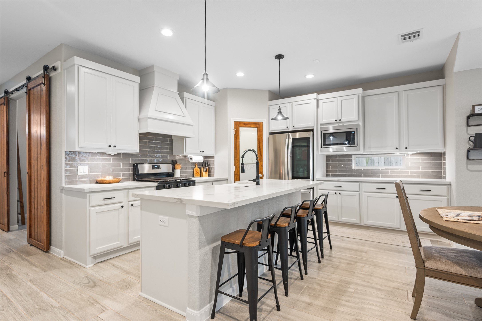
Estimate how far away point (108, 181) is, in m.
3.436
